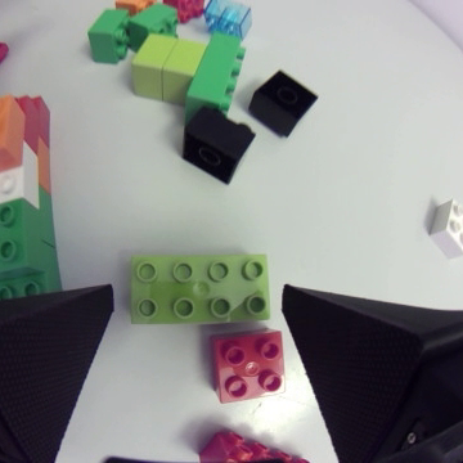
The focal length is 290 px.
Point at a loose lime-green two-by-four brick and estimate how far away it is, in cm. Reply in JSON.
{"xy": [198, 278], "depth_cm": 12.8}
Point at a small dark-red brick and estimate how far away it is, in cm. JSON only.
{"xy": [248, 364], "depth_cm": 11.8}
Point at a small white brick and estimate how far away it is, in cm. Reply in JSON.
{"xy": [454, 228], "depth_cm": 15.2}
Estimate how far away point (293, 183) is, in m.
0.169
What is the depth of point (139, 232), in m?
0.151
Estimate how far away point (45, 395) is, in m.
0.060
